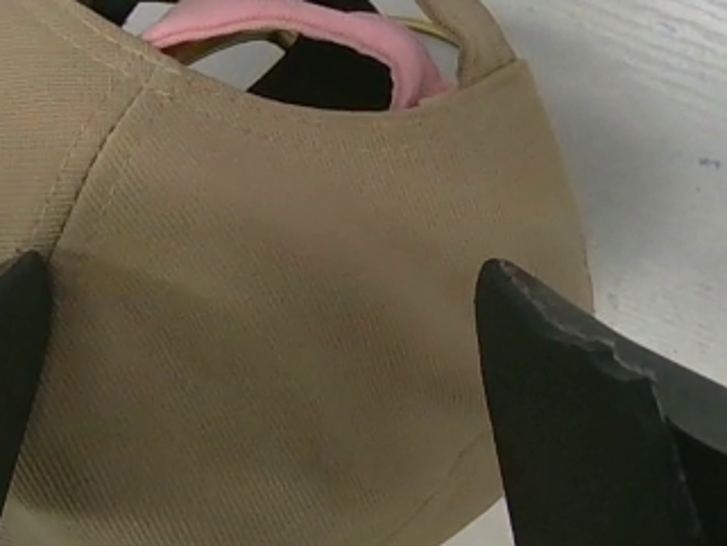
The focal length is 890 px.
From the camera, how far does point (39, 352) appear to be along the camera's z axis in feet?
0.463

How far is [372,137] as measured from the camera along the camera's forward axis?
6.46 inches

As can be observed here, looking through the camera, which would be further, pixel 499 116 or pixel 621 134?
pixel 621 134

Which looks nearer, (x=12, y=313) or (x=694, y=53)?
(x=12, y=313)

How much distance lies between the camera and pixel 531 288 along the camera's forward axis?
12.9 cm

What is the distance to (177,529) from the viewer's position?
155mm

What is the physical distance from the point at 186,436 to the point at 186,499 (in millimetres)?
11

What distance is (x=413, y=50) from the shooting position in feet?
0.586

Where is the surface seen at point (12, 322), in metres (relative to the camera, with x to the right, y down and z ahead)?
(-0.052, 0.007, 0.128)

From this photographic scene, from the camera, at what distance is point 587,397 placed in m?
0.097

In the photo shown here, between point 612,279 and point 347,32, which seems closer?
point 347,32

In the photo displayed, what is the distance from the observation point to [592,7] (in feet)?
1.084

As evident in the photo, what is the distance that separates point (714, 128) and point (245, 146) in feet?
0.739

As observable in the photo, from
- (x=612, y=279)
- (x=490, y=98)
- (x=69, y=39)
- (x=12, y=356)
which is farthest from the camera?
(x=612, y=279)

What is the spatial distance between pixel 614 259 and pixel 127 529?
0.791 ft

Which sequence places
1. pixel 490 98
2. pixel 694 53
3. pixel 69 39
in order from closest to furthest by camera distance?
pixel 69 39
pixel 490 98
pixel 694 53

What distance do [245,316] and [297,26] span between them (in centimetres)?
5.6

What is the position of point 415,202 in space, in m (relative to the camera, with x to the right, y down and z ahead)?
(0.010, -0.014, 0.170)

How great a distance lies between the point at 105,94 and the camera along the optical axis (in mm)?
148

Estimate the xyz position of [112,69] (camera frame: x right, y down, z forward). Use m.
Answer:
(-0.044, -0.035, 0.149)

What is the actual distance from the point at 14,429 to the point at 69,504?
2.4 centimetres

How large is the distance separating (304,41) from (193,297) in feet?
0.193

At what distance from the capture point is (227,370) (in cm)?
15.8
